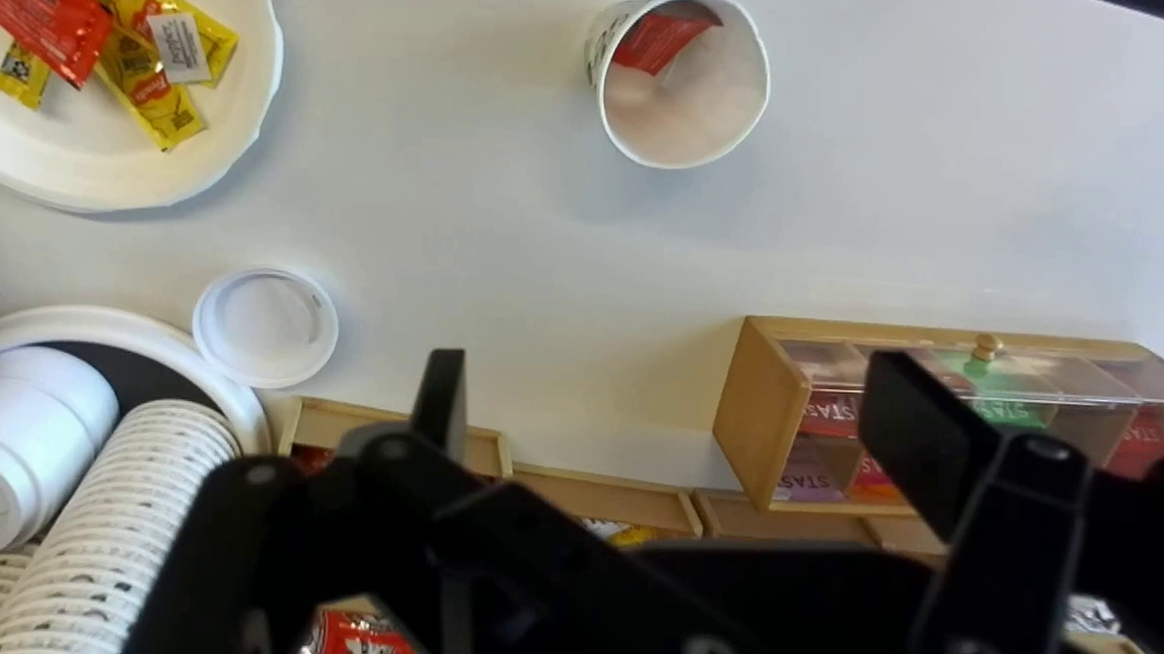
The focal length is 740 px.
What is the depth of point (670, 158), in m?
0.39
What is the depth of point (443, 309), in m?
0.53
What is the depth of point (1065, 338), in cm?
60.0
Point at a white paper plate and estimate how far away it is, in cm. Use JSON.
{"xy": [75, 170], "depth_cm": 44.7}
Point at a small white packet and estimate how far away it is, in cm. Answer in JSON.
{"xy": [179, 47], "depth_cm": 42.5}
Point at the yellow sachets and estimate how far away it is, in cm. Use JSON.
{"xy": [160, 5], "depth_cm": 41.4}
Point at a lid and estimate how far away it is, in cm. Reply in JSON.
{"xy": [265, 327], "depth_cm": 50.7}
